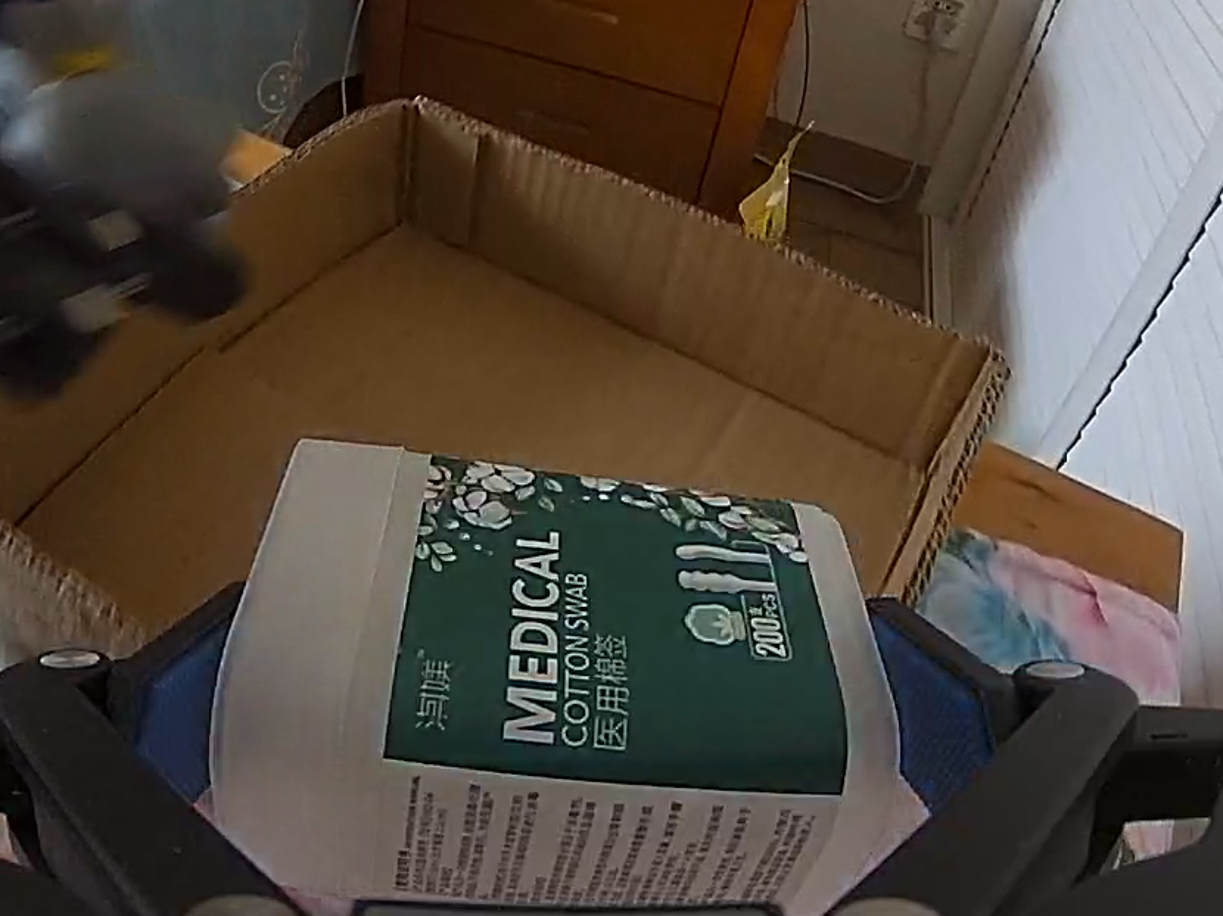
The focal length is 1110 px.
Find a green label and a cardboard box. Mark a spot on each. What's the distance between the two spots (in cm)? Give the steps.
Green label: pixel (584, 629), depth ≈ 11.9 cm
Cardboard box: pixel (453, 283), depth ≈ 43.7 cm
Offset across the image ≈ 7.6 cm
Depth offset = 43.7 − 11.9 = 31.8 cm
Straight-line distance = √(offset across the image² + depth offset²) = √(7.6² + 31.8²) = 32.7 cm
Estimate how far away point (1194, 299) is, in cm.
64.5
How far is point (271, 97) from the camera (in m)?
1.09
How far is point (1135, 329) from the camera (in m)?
0.72
